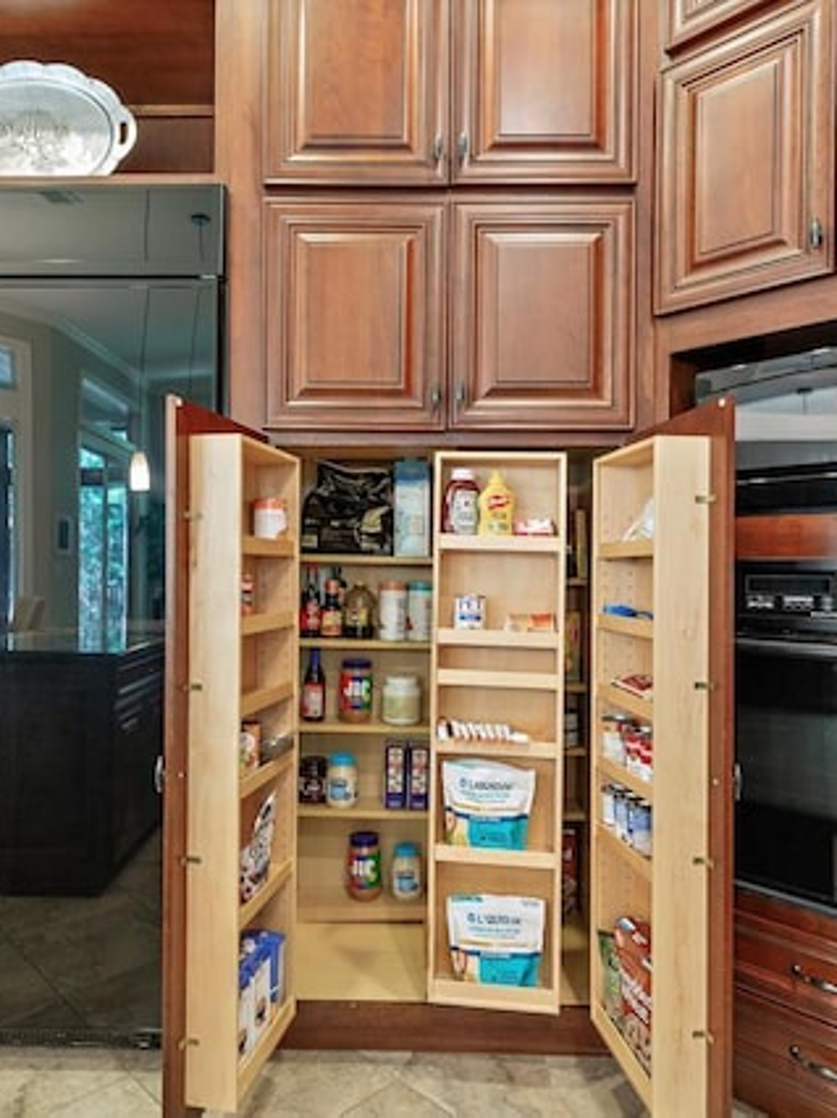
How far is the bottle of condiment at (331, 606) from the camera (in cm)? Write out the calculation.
Endpoints: (334, 567), (330, 637)
Physical size ≈ 21.2 cm
Apparent size = √((334 − 330)² + (637 − 567)²) = 70 px
Focal length ≈ 760 px
Depth = focal length × physical size ÷ apparent size = 760 × 21.2 ÷ 70 = 230.2 cm
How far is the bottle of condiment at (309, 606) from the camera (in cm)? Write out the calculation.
Endpoints: (310, 566), (310, 637)
Physical size ≈ 21.4 cm
Apparent size = 637 − 566 = 71 px
Depth = focal length × physical size ÷ apparent size = 760 × 21.4 ÷ 71 = 229.1 cm
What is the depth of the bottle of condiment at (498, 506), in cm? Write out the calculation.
Endpoints: (496, 469), (495, 535)
Physical size ≈ 17.3 cm
Apparent size = √((496 − 495)² + (535 − 469)²) = 66 px
Depth = focal length × physical size ÷ apparent size = 760 × 17.3 ÷ 66 = 199.2 cm
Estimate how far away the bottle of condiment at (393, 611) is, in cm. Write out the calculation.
Endpoints: (392, 581), (391, 641)
Physical size ≈ 18.0 cm
Apparent size = √((392 − 391)² + (641 − 581)²) = 60 px
Depth = focal length × physical size ÷ apparent size = 760 × 18.0 ÷ 60 = 228.0 cm
